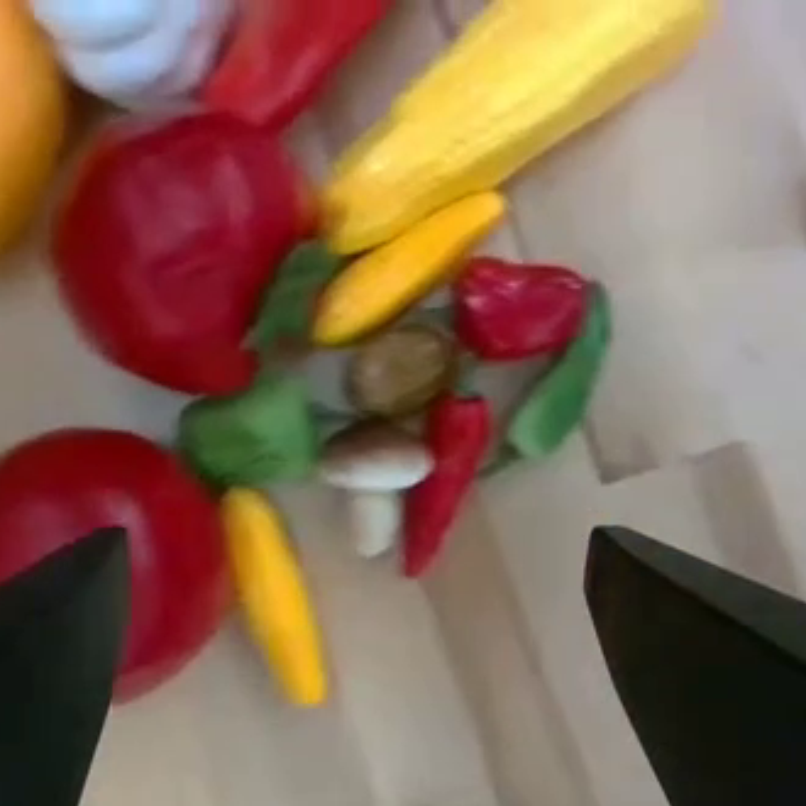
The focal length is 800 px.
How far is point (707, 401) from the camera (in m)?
0.222
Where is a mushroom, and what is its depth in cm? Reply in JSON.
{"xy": [374, 462], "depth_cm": 20.2}
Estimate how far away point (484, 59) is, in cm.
19.9
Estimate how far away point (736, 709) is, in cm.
7.9
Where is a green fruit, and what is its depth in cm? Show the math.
Position in the image: (245, 431)
Endpoints: (178, 443), (313, 422)
Size in pixels = sqrt((313 - 178)^2 + (443 - 422)^2) = 137 px
Real size: about 3.5 cm
Distance = focal length * real size / size in pixels = 800 * 3.5 / 137 = 20.4 cm
